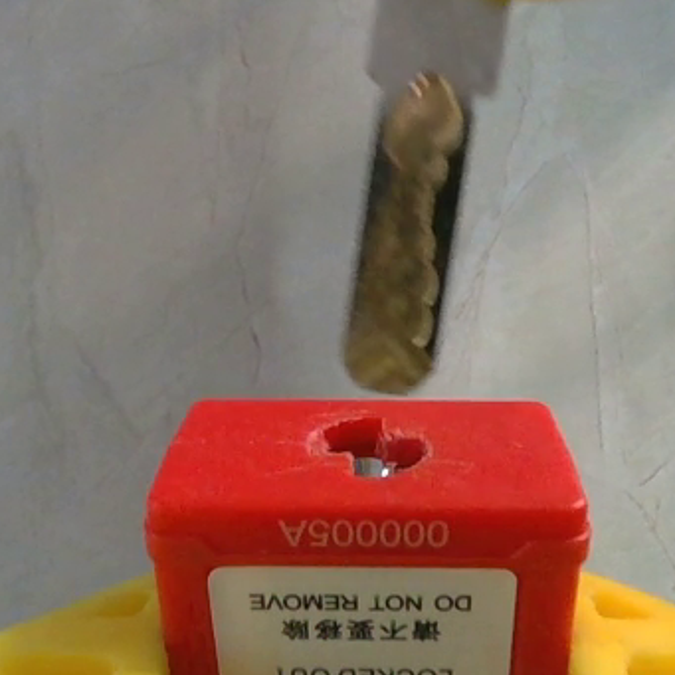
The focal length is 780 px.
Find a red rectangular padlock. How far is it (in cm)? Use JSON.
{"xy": [369, 561], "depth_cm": 6.5}
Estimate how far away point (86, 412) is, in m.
0.366
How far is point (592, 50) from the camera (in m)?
0.308
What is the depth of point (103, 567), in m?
0.343
